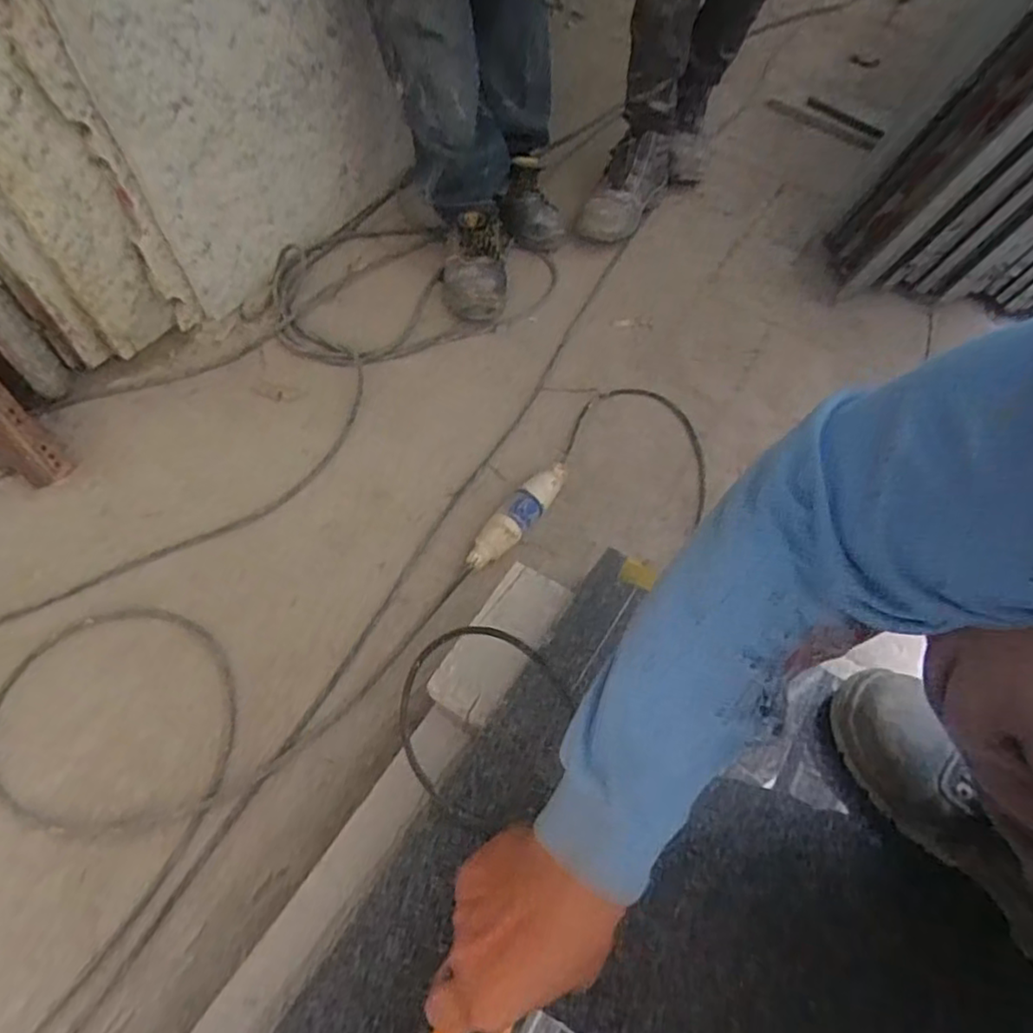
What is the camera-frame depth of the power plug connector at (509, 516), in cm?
89.2
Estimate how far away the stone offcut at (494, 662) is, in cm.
64.1
